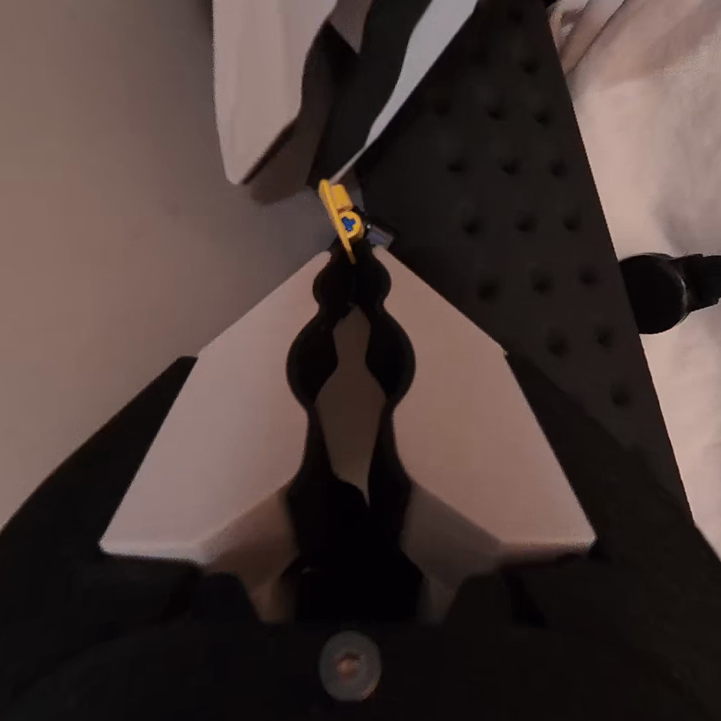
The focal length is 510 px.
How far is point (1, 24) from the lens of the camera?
0.13 m

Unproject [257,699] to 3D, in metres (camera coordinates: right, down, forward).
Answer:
(-0.010, 0.031, 0.051)

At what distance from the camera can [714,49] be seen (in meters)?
0.17

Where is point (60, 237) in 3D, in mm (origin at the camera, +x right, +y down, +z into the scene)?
(-79, -33, 130)

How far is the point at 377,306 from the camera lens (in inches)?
4.28

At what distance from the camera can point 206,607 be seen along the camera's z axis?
0.199 ft

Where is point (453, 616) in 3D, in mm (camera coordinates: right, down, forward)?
(10, 28, 60)

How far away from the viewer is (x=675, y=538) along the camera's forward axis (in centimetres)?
6.8

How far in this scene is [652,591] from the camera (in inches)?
2.48

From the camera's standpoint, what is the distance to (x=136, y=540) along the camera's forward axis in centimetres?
6.7

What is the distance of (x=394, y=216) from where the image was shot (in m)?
0.16

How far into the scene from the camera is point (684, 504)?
184 mm
